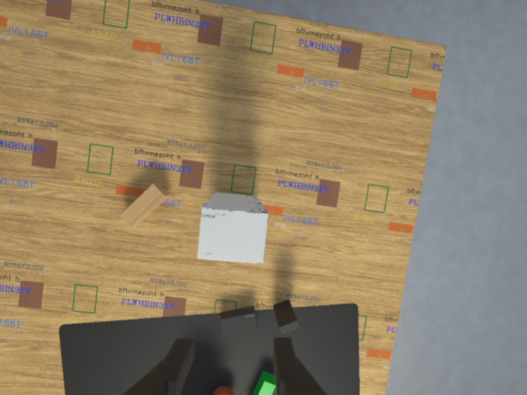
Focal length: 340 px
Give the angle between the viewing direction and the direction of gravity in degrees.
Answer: 7
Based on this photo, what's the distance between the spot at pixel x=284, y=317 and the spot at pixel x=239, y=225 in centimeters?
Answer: 27.3
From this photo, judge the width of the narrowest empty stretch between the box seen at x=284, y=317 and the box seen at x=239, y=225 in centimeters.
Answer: 15.5
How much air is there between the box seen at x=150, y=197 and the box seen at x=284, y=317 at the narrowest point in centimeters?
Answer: 28.8
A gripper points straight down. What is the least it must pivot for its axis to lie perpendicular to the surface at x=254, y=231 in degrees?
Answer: 0
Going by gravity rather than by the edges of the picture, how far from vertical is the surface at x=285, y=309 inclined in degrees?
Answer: 0
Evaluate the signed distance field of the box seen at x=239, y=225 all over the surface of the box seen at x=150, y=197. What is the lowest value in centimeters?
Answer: 8.2
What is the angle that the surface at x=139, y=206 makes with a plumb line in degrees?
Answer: 90
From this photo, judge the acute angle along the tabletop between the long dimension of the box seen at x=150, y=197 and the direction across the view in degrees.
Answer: 44
